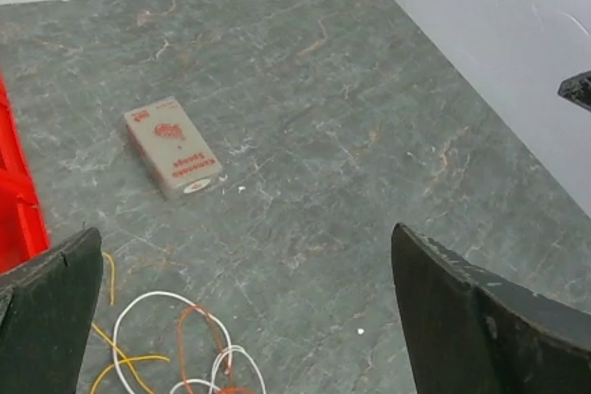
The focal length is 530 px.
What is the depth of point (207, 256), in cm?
55.3
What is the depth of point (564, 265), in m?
0.710
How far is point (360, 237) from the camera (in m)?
0.630
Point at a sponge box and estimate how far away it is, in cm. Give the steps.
Location: (177, 154)
Edge pixels: (148, 104), (198, 189)
Size in the image = √((198 − 148)² + (189 − 104)²) = 99 px
Actual size ≈ 11.6 cm
Distance from the camera = focal length × actual size / size in the image = 530 × 11.6 / 99 = 62.1 cm
